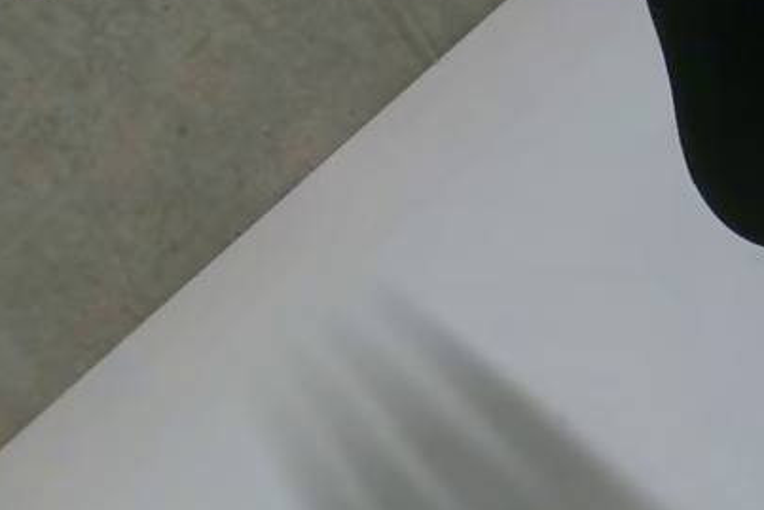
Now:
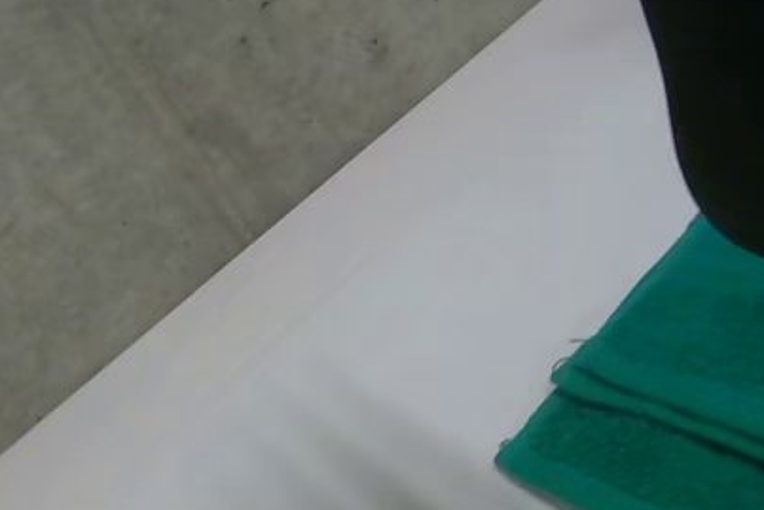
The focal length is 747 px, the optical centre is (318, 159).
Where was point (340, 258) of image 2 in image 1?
[549, 53]
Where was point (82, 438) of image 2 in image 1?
[291, 240]
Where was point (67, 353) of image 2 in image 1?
[261, 170]
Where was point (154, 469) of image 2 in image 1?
[381, 251]
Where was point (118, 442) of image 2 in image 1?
[333, 237]
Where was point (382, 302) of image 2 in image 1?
[613, 79]
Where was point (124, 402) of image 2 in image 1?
[329, 206]
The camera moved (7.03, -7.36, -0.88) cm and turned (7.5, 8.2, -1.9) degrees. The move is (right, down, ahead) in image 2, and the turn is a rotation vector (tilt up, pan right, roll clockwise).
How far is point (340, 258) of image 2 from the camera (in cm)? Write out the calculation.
Match in image 1: (549, 53)
Lens distortion: small
Without the rotation = (549, 53) rotated by (-7.5, -8.2, 1.9) degrees = (436, 159)
Parallax in y = 159 - 258 = -99 px
Pixels from centre = 159 - 159 = 0 px
Depth = (focal length × move down - pixels from centre × move ahead) / parallax = (747 × (-7.36) - 0 × (-0.88)) / (-99) = (-5497.92 - 0) / (-99) = -5497.92 / (-99) = 55.5 cm
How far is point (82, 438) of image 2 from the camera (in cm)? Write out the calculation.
Match in image 1: (291, 240)
Lens distortion: small
Without the rotation = (291, 240) rotated by (-7.5, -8.2, 1.9) degrees = (176, 340)
Parallax in y = 340 - 438 = -98 px
Pixels from centre = 340 - 159 = 181 px
Depth = (focal length × move down - pixels from centre × move ahead) / parallax = (747 × (-7.36) - 181 × (-0.88)) / (-98) = (-5497.92 - (-159.28)) / (-98) = -5338.64 / (-98) = 54.5 cm
